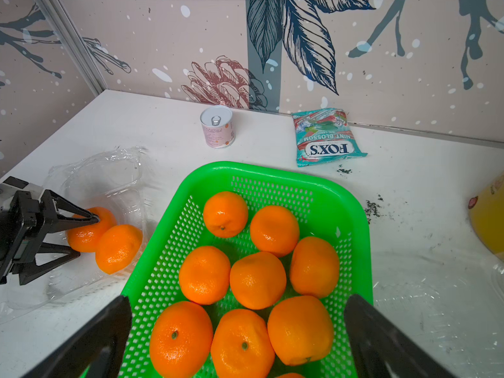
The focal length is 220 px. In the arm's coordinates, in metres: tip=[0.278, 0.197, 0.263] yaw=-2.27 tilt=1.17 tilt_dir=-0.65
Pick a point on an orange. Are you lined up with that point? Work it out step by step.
Orange: at (182, 333)
Where the gripper would land if lowered vertically: (256, 350)
Offset right in the image ≈ -0.085 m
Offset up in the image ≈ 0.014 m
Image right, in the arm's axes = (cos(yaw), sin(yaw)) = (cos(-2.27), sin(-2.27)) = (-0.644, -0.765)
Image up, in the arm's axes = (-sin(yaw), cos(yaw)) = (0.765, -0.644)
Move = offset right * image right + offset up * image up = -0.085 * (-0.644, -0.765) + 0.014 * (0.765, -0.644) = (0.065, 0.056) m
Target = tip + move = (0.278, 0.197) + (0.065, 0.056) = (0.343, 0.253) m
Distance to move = sqrt(0.065^2 + 0.056^2) = 0.086 m
Lined up (within 0.02 m)? 0.086 >= 0.02, so no
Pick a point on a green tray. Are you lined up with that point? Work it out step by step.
Green tray: at (328, 212)
Where the gripper would land if lowered vertically: (256, 350)
Offset right in the image ≈ 0.114 m
Offset up in the image ≈ 0.157 m
Image right, in the arm's axes = (cos(yaw), sin(yaw)) = (cos(-2.27), sin(-2.27)) = (-0.644, -0.765)
Image up, in the arm's axes = (-sin(yaw), cos(yaw)) = (0.765, -0.644)
Move = offset right * image right + offset up * image up = 0.114 * (-0.644, -0.765) + 0.157 * (0.765, -0.644) = (0.047, -0.188) m
Target = tip + move = (0.278, 0.197) + (0.047, -0.188) = (0.325, 0.009) m
Distance to move = sqrt(0.047^2 + (-0.188)^2) = 0.194 m
Lined up (within 0.02 m)? 0.194 >= 0.02, so no
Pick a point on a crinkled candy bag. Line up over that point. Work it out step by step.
Crinkled candy bag: at (326, 140)
Where the gripper would land if lowered vertically: (256, 350)
Offset right in the image ≈ 0.161 m
Offset up in the image ≈ 0.339 m
Image right, in the arm's axes = (cos(yaw), sin(yaw)) = (cos(-2.27), sin(-2.27)) = (-0.644, -0.765)
Image up, in the arm's axes = (-sin(yaw), cos(yaw)) = (0.765, -0.644)
Move = offset right * image right + offset up * image up = 0.161 * (-0.644, -0.765) + 0.339 * (0.765, -0.644) = (0.156, -0.341) m
Target = tip + move = (0.278, 0.197) + (0.156, -0.341) = (0.434, -0.144) m
Distance to move = sqrt(0.156^2 + (-0.341)^2) = 0.375 m
Lined up to begin with (within 0.02 m)? 0.375 >= 0.02, so no
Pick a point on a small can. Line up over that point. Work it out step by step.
Small can: at (216, 123)
Where the gripper would land if lowered vertically: (256, 350)
Offset right in the image ≈ -0.071 m
Offset up in the image ≈ 0.380 m
Image right, in the arm's axes = (cos(yaw), sin(yaw)) = (cos(-2.27), sin(-2.27)) = (-0.644, -0.765)
Image up, in the arm's axes = (-sin(yaw), cos(yaw)) = (0.765, -0.644)
Move = offset right * image right + offset up * image up = -0.071 * (-0.644, -0.765) + 0.380 * (0.765, -0.644) = (0.336, -0.190) m
Target = tip + move = (0.278, 0.197) + (0.336, -0.190) = (0.614, 0.007) m
Distance to move = sqrt(0.336^2 + (-0.190)^2) = 0.386 m
Lined up to begin with (within 0.02 m)? 0.386 >= 0.02, so no
